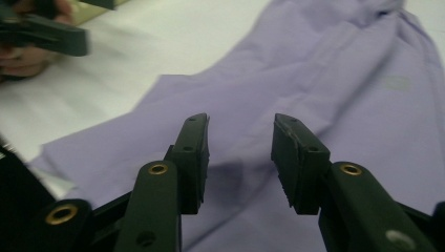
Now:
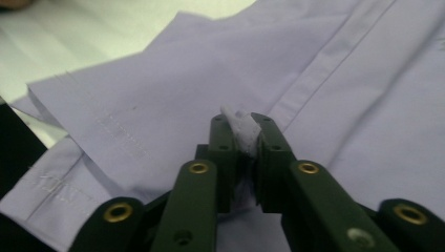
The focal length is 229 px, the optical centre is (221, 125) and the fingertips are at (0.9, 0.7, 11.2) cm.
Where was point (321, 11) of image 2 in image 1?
[281, 61]
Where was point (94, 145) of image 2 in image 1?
[97, 192]
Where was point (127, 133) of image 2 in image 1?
[123, 181]
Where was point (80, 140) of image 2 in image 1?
[85, 189]
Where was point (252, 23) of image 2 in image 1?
[222, 76]
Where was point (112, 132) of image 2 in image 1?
[111, 181]
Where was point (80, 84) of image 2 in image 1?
[85, 142]
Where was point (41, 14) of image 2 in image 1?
[52, 79]
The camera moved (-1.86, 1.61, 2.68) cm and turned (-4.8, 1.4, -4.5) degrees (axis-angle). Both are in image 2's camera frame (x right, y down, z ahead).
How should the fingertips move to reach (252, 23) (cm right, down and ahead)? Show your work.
Match in image 1: (222, 76)
Lens distortion: small
With the camera's turn undone = (222, 76) rotated by (4.8, -1.4, 4.5) degrees = (221, 56)
Shift in y = 56 - 23 = 33 px
Pixels from centre = 56 - 125 = -69 px
Depth = (focal length · move down - pixels from centre · move ahead) / shift = (229 · 1.61 - (-69) · 2.68) / 33 = (368.69 - (-184.92)) / 33 = 553.61 / 33 = 16.8 cm
Right of the camera = (x - centre x) · depth / focal length = (252 - 221) · 16.8 / 229 = 2.3 cm
Down from the camera = (y - centre y) · depth / focal length = (23 - 125) · 16.8 / 229 = -7.5 cm
Offset = (right, down, depth) - fingertips = (2.3, -7.5, 16.8) - (0.9, 0.7, 11.2) = (1.4, -8.2, 5.6) cm
Between the fingers? no
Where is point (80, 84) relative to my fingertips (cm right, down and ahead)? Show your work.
Match in image 1: (85, 142)
Lens distortion: small
With the camera's turn undone = (85, 142) rotated by (4.8, -1.4, 4.5) degrees = (77, 112)
Shift in y = 112 - 84 = 28 px
Pixels from centre = 112 - 125 = -13 px
Depth = (focal length · move down - pixels from centre · move ahead) / shift = (229 · 1.61 - (-13) · 2.68) / 28 = (368.69 - (-34.84)) / 28 = 403.53 / 28 = 14.4 cm
Right of the camera = (x - centre x) · depth / focal length = (80 - 221) · 14.4 / 229 = -8.9 cm
Down from the camera = (y - centre y) · depth / focal length = (84 - 125) · 14.4 / 229 = -2.6 cm
Offset = (right, down, depth) - fingertips = (-8.9, -2.6, 14.4) - (0.9, 0.7, 11.2) = (-9.8, -3.3, 3.2) cm
Between the fingers? no
